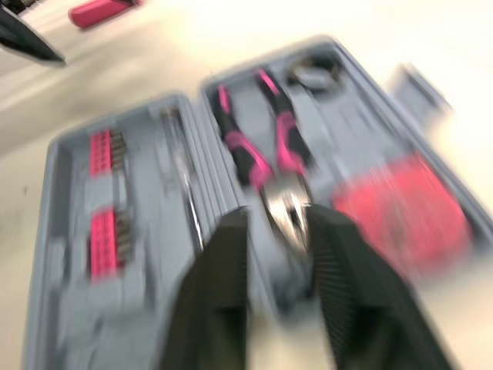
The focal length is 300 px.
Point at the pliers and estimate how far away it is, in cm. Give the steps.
Location: (285, 192)
Edge pixels: (238, 179), (308, 150)
Apparent size = √((308 - 238)² + (179 - 150)²) = 76 px
Physical size ≈ 5.2 cm
Depth = focal length × physical size / apparent size = 300 × 5.2 / 76 = 20.5 cm
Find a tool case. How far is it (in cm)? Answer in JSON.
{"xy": [102, 298], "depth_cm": 18.3}
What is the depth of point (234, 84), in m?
0.267
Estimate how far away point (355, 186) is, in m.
0.187
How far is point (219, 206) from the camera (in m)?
0.198
